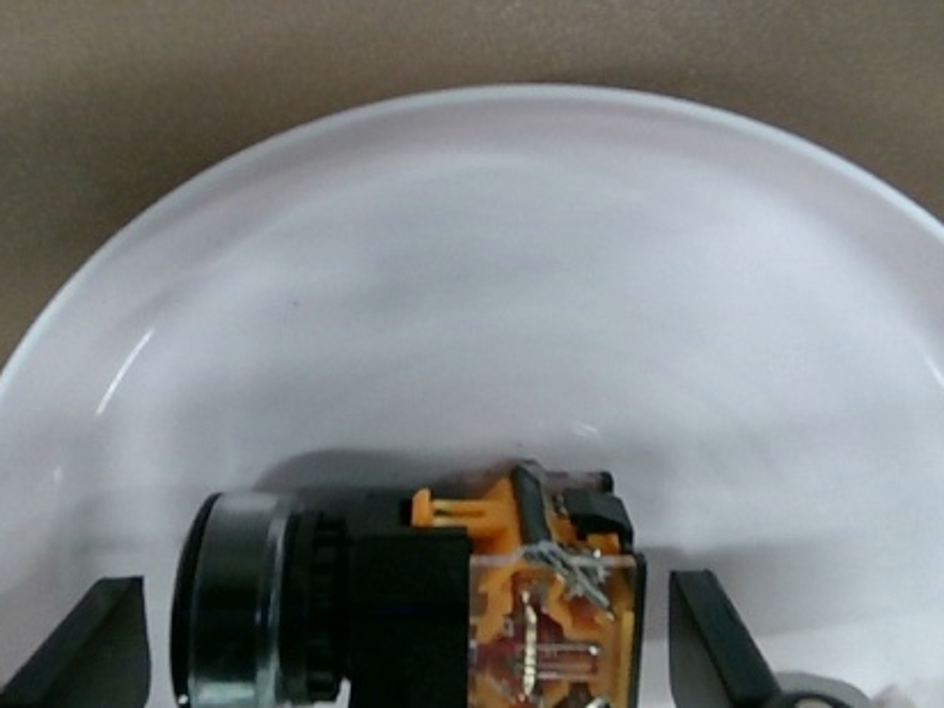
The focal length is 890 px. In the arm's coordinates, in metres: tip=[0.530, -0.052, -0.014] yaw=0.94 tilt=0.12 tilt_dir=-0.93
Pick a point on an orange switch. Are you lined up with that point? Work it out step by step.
Orange switch: at (415, 631)
Spot straight below the gripper: (407, 589)
Error right in the image ~ 0.005 m
Error up in the image ~ 0.016 m, after correcting for the viewing angle (in raw pixels, the point is below the landing spot)
Image right, in the arm's axes = (cos(yaw), sin(yaw)) = (cos(0.94), sin(0.94)) = (0.590, 0.808)
Image up, in the arm's axes = (-sin(yaw), cos(yaw)) = (-0.808, 0.590)
Move = error right * image right + error up * image up = 0.005 * (0.590, 0.808) + 0.016 * (-0.808, 0.590) = (-0.010, 0.013) m
Goal = tip + move = (0.530, -0.052) + (-0.010, 0.013) = (0.520, -0.039) m
Length of the move = sqrt((-0.010)**2 + 0.013**2) = 0.016 m
Lined up (within 0.02 m)? 0.016 < 0.02, so yes
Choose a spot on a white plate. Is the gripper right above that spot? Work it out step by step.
White plate: at (530, 289)
Spot straight below the gripper: (407, 589)
Error right in the image ~ 0.022 m
Error up in the image ~ 0.060 m
Image right, in the arm's axes = (cos(yaw), sin(yaw)) = (cos(0.94), sin(0.94)) = (0.590, 0.808)
Image up, in the arm's axes = (-sin(yaw), cos(yaw)) = (-0.808, 0.590)
Move = error right * image right + error up * image up = 0.022 * (0.590, 0.808) + 0.060 * (-0.808, 0.590) = (-0.036, 0.053) m
Goal = tip + move = (0.530, -0.052) + (-0.036, 0.053) = (0.494, 0.001) m
Length of the move = sqrt((-0.036)**2 + 0.053**2) = 0.064 m
Lined up (within 0.02 m)? 0.064 >= 0.02, so no
